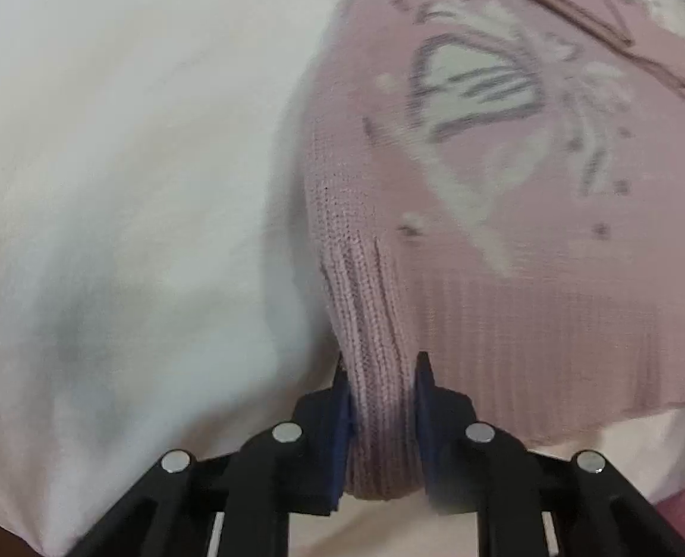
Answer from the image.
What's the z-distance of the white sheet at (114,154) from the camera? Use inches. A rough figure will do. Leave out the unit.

5

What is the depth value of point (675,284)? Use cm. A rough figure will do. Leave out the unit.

19

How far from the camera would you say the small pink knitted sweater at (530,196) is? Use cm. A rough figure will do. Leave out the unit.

16

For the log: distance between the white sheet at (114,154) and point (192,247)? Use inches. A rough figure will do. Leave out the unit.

2

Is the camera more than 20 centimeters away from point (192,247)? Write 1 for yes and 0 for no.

0

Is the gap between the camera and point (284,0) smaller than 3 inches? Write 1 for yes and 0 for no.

0

